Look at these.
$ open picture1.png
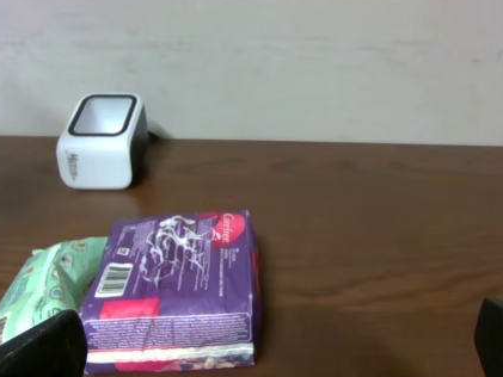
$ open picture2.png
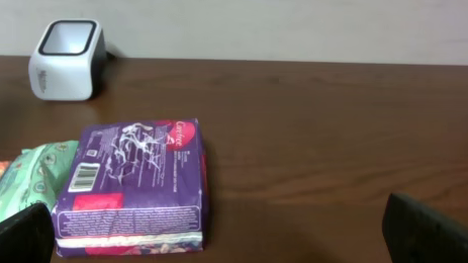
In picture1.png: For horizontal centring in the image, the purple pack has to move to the right.
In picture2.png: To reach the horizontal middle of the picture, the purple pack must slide right.
